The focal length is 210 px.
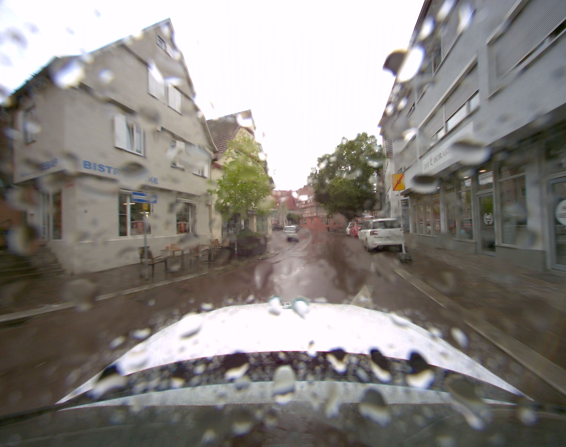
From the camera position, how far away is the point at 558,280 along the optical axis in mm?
4500

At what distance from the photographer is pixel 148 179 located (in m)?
9.56

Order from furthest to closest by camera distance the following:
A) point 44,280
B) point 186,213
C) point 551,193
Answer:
point 186,213, point 44,280, point 551,193

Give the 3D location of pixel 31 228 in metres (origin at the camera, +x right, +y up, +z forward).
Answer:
(-10.32, -0.27, 8.57)

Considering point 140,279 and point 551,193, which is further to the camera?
point 140,279

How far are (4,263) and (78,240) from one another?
5.98 feet

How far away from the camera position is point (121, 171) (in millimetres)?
8408

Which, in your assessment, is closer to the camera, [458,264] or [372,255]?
[458,264]

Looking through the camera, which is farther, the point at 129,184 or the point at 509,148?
the point at 129,184

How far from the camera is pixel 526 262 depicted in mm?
5659

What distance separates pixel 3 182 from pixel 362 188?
26.1 m

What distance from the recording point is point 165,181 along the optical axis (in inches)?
411

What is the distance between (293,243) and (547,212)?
13.9 metres

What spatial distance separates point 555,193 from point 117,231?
1380cm

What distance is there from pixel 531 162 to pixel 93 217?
1356 centimetres

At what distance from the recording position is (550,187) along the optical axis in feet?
16.8

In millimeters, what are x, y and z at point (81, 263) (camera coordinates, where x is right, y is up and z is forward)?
(-6983, -1377, 7206)

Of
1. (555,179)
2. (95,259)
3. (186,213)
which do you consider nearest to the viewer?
(555,179)

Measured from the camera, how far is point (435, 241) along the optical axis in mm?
11238

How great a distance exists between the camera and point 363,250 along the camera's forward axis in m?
10.8

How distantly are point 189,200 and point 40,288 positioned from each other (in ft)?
21.9

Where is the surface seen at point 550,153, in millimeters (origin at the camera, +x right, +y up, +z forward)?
(6325, 1633, 5090)

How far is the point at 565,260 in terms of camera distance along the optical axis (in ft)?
16.8
